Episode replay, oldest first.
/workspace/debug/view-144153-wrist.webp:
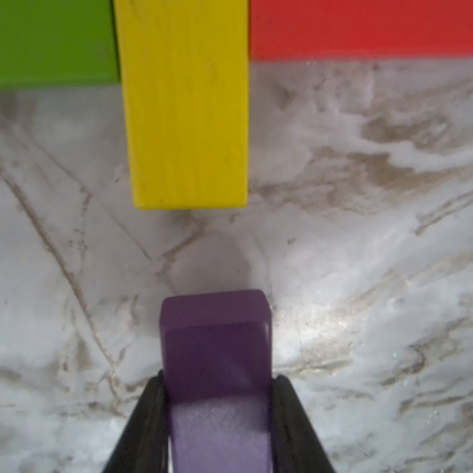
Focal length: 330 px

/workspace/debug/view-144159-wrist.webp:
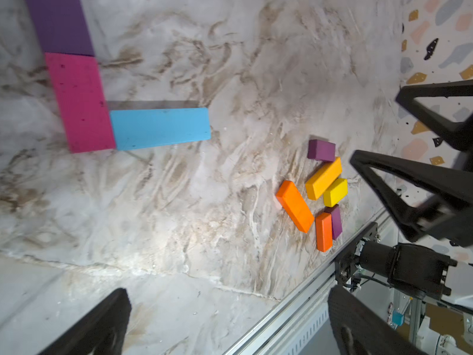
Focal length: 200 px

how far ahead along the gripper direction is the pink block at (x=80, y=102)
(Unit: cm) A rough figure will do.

9 cm

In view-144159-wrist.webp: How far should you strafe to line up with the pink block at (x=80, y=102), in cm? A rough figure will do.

left by 10 cm

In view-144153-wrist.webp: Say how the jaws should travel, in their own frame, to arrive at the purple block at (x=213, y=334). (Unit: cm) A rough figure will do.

left by 0 cm; up by 2 cm; back by 0 cm

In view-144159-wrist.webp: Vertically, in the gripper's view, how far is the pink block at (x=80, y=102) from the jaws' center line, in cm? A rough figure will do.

up by 7 cm

